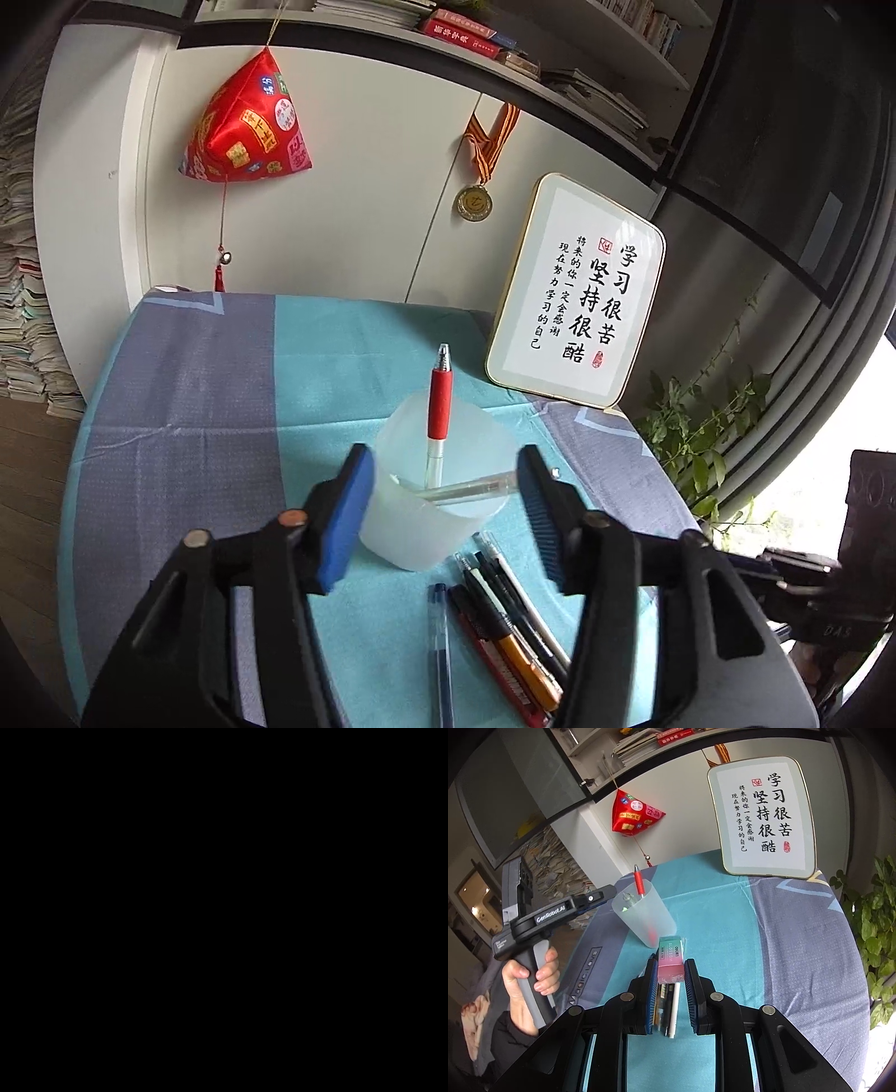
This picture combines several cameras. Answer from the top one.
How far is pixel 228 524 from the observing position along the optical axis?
0.546ft

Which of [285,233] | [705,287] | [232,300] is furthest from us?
[705,287]

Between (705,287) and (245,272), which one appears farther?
(705,287)

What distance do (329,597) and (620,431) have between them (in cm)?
36.6

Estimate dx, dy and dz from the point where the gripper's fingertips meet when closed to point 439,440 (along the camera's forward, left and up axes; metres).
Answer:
(0.049, 0.005, -0.005)

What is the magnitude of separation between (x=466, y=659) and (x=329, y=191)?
594 millimetres

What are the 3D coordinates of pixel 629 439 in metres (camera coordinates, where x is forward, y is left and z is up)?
(0.379, -0.222, -0.092)

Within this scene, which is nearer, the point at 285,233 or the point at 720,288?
the point at 285,233

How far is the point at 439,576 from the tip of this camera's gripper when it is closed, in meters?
0.123

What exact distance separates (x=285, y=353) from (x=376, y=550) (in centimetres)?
19.8

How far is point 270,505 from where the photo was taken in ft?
0.622

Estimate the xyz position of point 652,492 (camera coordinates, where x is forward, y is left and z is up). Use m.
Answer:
(0.319, -0.228, -0.144)

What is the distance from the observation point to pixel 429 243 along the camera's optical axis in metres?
0.604

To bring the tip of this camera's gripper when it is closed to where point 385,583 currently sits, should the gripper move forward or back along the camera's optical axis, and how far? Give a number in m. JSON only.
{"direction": "forward", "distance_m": 0.050}

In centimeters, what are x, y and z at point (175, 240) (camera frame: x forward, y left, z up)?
(41.6, 46.5, 21.3)

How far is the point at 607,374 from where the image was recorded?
0.391 metres

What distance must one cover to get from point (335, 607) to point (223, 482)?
4.34 inches

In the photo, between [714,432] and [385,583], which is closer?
[385,583]

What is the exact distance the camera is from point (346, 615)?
15.5 cm

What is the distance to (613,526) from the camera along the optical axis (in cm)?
6.9

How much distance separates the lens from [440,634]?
162 mm

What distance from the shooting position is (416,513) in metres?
0.142

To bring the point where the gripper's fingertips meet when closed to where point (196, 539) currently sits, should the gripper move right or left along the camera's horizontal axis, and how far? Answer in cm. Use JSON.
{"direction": "left", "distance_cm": 6.3}

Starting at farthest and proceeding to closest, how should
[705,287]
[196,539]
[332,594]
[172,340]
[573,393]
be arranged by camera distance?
[705,287], [573,393], [172,340], [332,594], [196,539]

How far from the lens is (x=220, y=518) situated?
6.55 inches

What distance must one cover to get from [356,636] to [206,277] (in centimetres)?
59.7

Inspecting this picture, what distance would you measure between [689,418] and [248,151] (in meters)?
0.802
